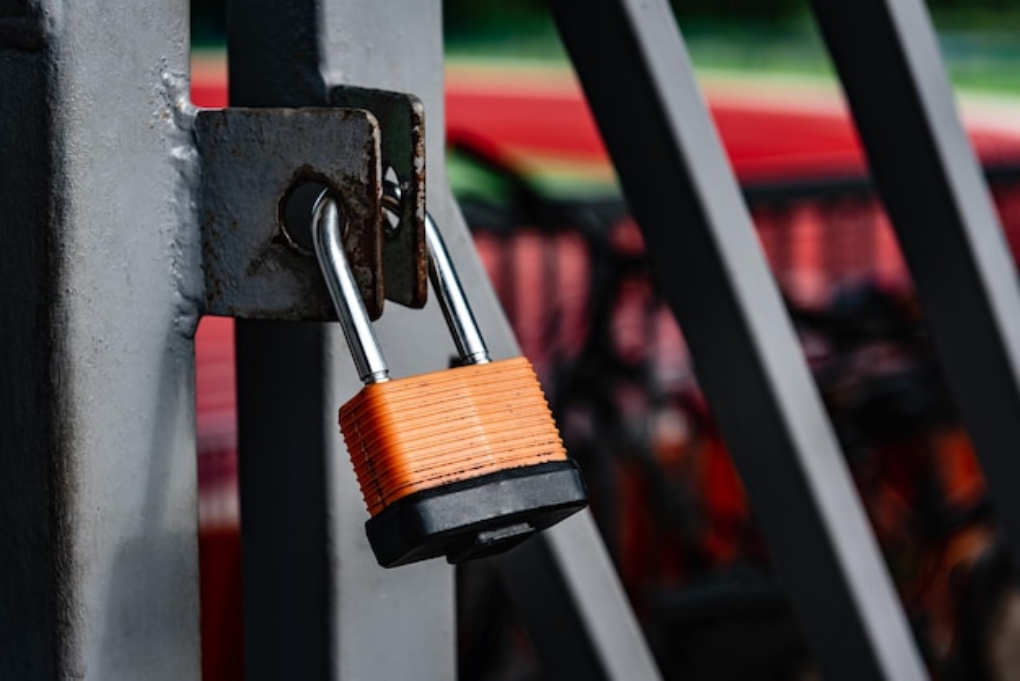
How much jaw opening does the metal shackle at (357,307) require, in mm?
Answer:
29mm
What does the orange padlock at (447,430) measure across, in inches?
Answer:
About 1.5in across.
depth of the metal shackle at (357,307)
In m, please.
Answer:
Roughly 0.458m.
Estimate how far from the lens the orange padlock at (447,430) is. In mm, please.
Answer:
I'd say 453mm.
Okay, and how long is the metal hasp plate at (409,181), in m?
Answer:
Somewhere around 0.043m.
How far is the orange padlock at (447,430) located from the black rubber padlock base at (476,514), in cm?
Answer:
Roughly 1.8cm.
